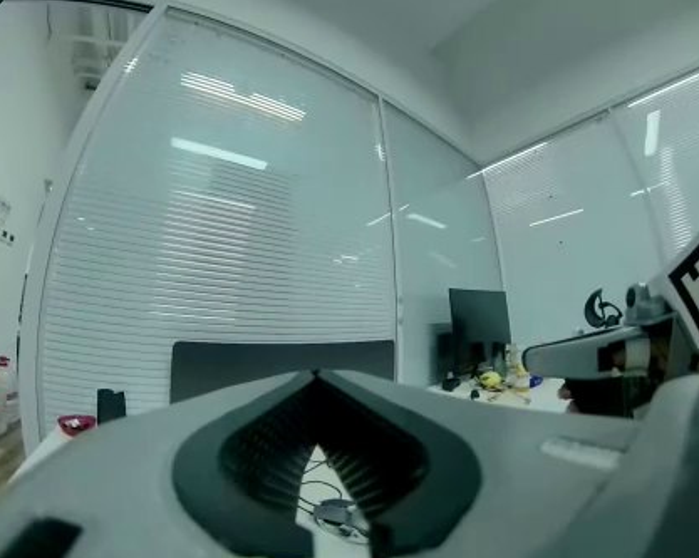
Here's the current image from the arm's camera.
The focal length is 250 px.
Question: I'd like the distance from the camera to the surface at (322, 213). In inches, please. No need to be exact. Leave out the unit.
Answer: 38

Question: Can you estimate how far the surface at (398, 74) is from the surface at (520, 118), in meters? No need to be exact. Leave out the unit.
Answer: 1.12

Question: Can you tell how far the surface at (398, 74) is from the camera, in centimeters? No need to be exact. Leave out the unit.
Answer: 154

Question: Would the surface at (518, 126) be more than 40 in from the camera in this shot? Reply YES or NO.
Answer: YES

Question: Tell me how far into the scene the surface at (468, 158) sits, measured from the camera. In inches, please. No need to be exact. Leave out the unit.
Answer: 79

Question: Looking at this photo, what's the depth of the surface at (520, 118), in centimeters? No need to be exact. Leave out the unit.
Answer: 173

